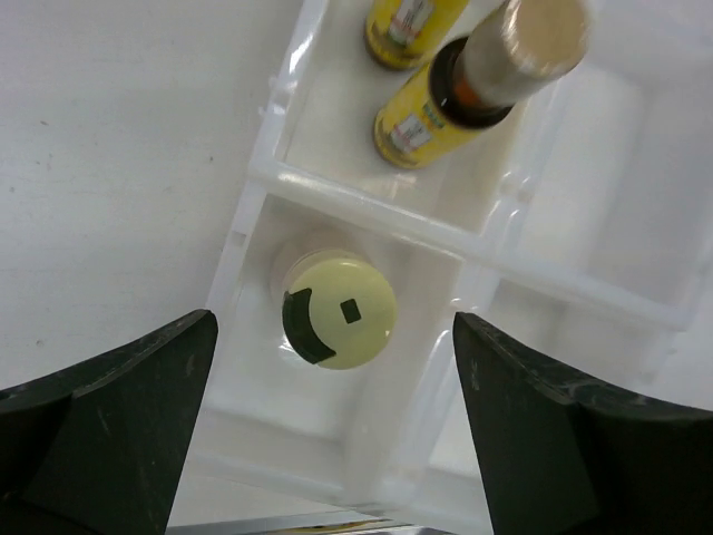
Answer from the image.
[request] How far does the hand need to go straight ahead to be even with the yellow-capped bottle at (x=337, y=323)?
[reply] 0.015 m
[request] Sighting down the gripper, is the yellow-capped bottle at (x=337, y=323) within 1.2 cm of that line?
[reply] No
